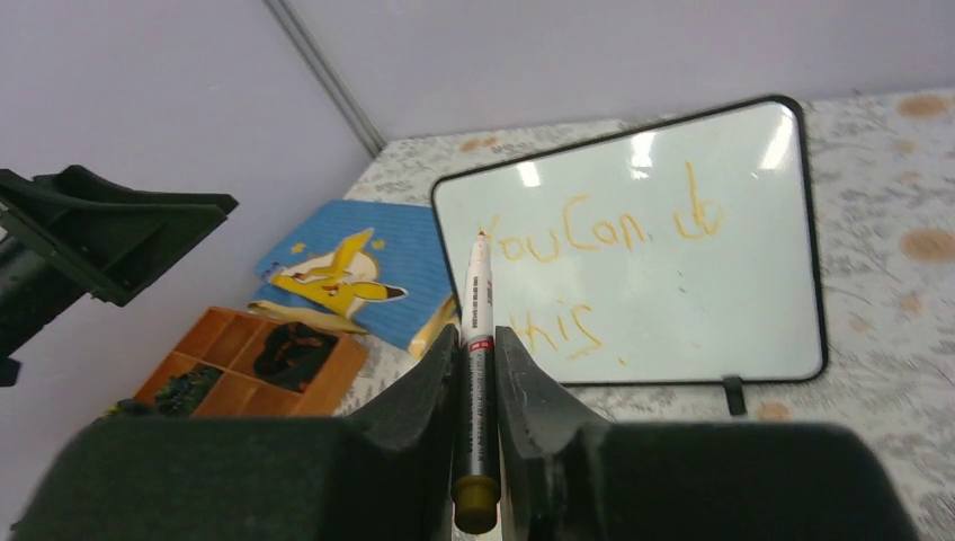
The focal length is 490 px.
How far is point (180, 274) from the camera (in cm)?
77.3
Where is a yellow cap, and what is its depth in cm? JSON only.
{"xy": [475, 493], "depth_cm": 9.4}
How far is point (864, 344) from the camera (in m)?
0.39
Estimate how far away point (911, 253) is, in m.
0.42
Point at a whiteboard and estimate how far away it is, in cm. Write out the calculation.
Position in the image: (644, 224)
Edges: (452, 274), (813, 235)
Size in pixels = √((813 − 452)² + (274 − 235)²) = 363 px
Actual size ≈ 29.0 cm
Depth = focal length × actual size ÷ size in pixels = 490 × 29.0 ÷ 363 = 39.1 cm
